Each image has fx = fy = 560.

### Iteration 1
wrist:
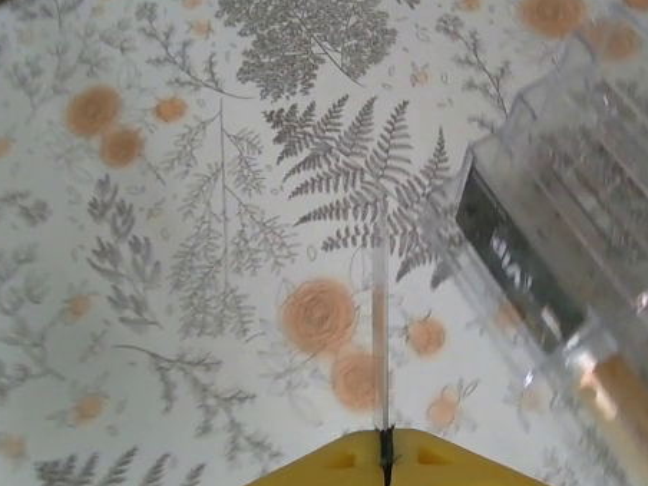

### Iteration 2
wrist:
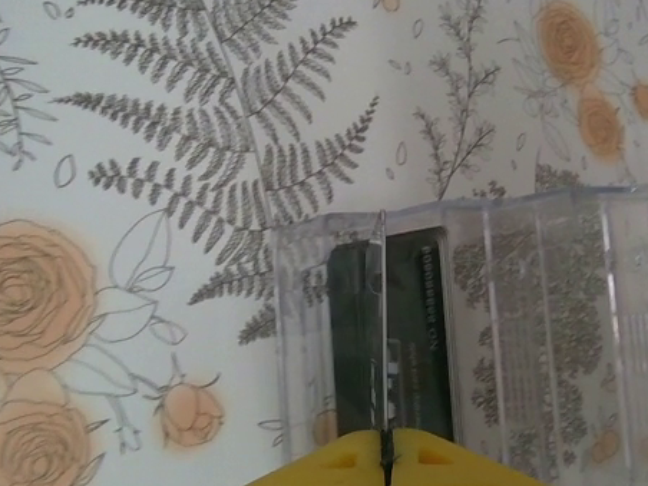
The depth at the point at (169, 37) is 177 millimetres.
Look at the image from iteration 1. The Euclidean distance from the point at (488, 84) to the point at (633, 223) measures 118 millimetres.
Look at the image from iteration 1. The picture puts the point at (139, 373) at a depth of 306 millimetres.
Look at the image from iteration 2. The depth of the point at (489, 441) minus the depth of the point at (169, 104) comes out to 31 millimetres.
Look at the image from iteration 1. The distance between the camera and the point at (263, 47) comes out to 377 millimetres.
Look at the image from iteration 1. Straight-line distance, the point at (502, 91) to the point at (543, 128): 35 millimetres.
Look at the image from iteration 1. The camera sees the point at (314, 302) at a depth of 300 millimetres.
